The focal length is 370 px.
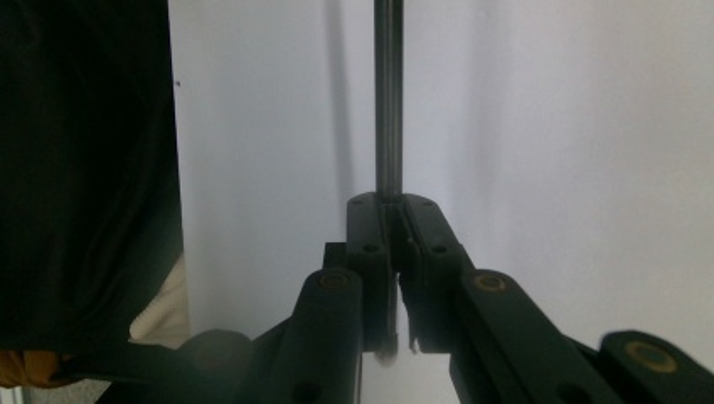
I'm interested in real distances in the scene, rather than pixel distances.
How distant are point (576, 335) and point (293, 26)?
0.629ft

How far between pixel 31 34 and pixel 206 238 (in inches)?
6.01

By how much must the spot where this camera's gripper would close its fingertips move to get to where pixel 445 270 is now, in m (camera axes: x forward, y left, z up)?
(-0.036, -0.010, -0.006)

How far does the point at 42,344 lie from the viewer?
22.7 cm

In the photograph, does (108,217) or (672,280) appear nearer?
(672,280)

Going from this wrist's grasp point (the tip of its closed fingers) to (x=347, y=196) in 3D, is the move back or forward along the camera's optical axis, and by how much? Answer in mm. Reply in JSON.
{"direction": "forward", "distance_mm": 57}

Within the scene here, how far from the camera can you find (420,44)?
0.159m

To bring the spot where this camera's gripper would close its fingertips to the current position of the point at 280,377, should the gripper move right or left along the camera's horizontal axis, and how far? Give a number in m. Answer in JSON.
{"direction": "left", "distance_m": 0.019}

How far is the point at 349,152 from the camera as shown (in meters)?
0.167

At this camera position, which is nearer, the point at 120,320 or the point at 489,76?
the point at 489,76

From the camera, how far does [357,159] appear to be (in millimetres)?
167

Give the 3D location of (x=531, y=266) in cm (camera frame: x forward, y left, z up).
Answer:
(16.6, -8.0, -3.0)

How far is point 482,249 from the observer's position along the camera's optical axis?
0.548 feet

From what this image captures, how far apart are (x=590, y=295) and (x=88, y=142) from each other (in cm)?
28.1

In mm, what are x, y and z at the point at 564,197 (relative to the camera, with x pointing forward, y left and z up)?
(162, -93, 2)

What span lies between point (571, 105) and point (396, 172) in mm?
107

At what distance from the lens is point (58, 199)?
0.210 m

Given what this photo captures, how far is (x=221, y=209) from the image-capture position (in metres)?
0.174

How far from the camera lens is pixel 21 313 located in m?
0.218

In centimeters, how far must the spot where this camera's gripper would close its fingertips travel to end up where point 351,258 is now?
3.6

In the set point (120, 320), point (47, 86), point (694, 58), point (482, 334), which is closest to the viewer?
point (482, 334)

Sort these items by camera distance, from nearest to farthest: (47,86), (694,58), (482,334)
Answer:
(482,334)
(694,58)
(47,86)

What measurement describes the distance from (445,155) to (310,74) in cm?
7.1

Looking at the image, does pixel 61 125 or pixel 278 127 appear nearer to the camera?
pixel 278 127

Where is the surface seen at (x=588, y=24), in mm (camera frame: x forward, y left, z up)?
(154, -99, 76)

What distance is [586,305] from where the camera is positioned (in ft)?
0.546

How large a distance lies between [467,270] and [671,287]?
0.148 metres
